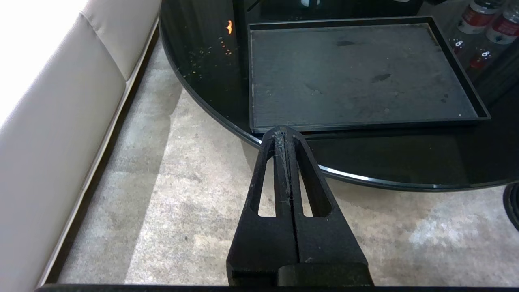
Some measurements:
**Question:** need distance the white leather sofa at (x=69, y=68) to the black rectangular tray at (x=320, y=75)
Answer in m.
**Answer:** 0.571

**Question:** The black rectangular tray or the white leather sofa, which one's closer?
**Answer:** black rectangular tray

